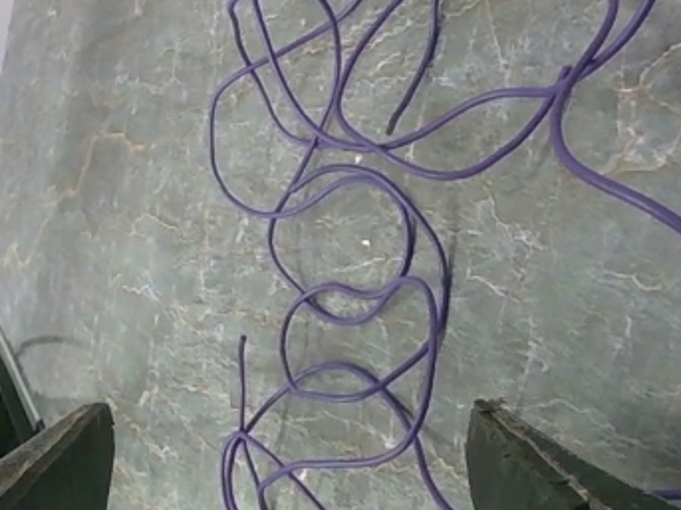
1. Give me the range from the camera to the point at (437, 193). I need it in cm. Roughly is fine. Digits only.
20
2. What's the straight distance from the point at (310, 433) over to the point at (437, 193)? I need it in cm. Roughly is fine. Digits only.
8
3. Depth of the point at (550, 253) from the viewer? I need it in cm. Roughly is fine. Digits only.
17
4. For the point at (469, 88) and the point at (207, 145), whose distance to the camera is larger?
point at (207, 145)
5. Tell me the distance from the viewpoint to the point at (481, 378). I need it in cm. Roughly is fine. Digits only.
18
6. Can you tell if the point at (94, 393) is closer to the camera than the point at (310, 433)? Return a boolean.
False
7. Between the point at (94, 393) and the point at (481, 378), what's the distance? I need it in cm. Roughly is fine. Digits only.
26
